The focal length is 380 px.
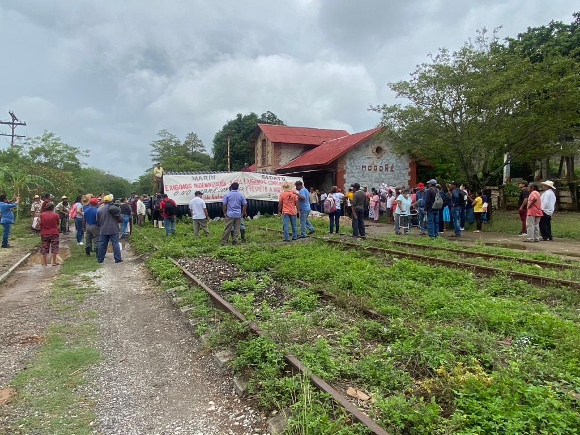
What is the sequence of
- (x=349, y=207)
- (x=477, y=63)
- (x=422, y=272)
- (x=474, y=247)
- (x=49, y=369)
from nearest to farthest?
(x=49, y=369) → (x=422, y=272) → (x=474, y=247) → (x=477, y=63) → (x=349, y=207)

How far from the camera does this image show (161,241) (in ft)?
40.8

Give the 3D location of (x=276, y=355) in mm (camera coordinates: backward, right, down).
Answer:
(-3684, -133, 1331)

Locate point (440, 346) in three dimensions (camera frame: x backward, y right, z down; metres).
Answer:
(-3.79, 1.49, 1.27)

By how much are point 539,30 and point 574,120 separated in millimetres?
10065

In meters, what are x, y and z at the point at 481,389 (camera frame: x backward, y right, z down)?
(-2.96, 1.47, 1.33)

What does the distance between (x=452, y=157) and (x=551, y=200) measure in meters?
6.26

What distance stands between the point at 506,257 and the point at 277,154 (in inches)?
922

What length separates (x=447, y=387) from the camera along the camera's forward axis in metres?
3.09

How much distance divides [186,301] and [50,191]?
84.2ft

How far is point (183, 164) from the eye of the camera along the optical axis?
5581 centimetres

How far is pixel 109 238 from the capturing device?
10188mm

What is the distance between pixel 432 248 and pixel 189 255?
6246mm

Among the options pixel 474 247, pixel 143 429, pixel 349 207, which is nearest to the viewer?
pixel 143 429

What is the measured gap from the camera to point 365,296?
559cm

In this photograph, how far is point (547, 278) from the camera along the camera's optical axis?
6.22 m

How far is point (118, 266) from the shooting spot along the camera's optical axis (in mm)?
9859

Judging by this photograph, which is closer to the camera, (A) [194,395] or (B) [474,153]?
(A) [194,395]

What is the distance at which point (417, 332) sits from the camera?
403 centimetres

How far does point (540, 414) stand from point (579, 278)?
4874 millimetres

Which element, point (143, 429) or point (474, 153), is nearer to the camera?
point (143, 429)

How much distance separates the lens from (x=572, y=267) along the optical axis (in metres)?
7.27

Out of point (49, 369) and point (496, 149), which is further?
point (496, 149)
